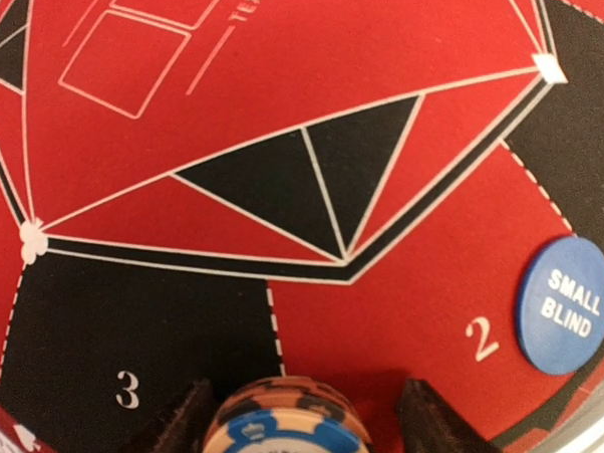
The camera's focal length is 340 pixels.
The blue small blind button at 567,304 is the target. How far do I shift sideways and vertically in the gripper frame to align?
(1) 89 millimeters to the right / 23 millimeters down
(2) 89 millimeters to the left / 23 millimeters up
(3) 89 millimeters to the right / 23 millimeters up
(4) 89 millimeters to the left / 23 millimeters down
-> (3) 89 millimeters to the right / 23 millimeters up
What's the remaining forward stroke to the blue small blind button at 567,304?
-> 9 millimeters
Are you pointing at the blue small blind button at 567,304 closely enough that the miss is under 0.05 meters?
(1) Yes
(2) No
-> (2) No
